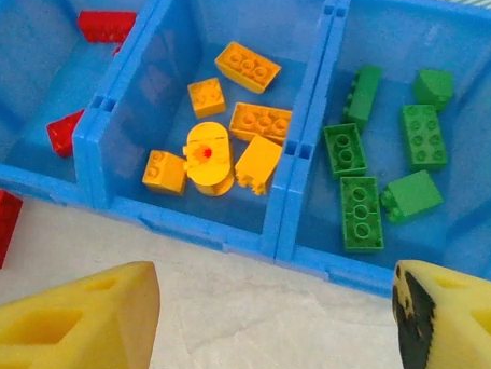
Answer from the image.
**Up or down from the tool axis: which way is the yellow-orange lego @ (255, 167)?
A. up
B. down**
B

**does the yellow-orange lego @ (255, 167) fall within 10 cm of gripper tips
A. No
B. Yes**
A

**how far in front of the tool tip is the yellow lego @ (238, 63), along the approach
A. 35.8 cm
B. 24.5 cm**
A

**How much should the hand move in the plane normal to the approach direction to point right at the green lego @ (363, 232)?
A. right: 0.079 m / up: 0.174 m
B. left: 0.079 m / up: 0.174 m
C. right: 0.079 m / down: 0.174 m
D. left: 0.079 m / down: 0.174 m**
C

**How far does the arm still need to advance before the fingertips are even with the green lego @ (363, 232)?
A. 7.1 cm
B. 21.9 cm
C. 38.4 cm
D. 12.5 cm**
B

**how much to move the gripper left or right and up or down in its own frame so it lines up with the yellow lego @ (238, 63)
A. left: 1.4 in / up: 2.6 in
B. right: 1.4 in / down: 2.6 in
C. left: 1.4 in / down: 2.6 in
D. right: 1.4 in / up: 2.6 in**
C

